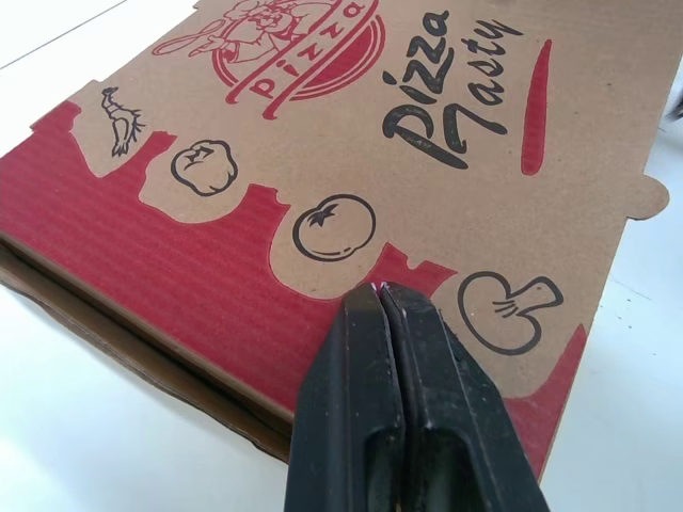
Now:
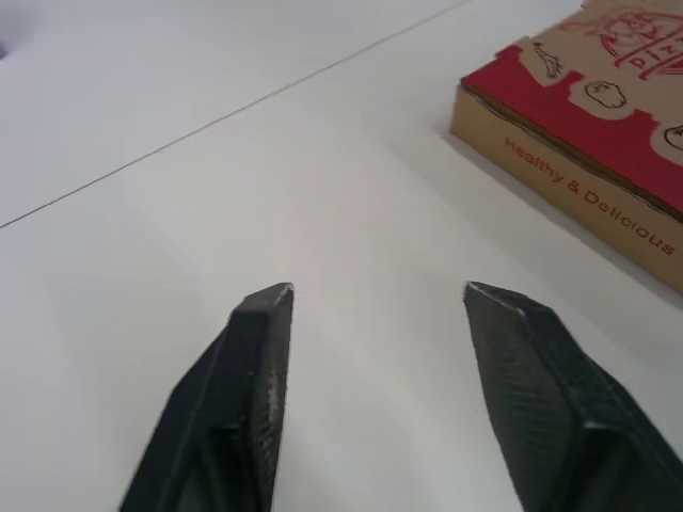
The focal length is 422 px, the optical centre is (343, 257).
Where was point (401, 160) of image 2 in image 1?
hidden
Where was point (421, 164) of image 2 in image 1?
hidden
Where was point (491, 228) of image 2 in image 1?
hidden
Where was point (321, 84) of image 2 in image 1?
out of view
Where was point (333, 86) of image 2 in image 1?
out of view
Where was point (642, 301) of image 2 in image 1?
hidden
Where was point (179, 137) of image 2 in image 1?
out of view
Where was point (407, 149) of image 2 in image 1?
hidden
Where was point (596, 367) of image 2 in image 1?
on the gripper
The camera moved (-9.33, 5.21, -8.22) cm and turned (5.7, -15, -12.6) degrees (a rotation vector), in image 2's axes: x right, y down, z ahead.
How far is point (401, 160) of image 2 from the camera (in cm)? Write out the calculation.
Same point in image 1: hidden, so can't triangulate
Depth ≈ 27.5 cm
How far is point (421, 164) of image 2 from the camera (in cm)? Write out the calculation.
Same point in image 1: hidden, so can't triangulate
Depth ≈ 27.2 cm
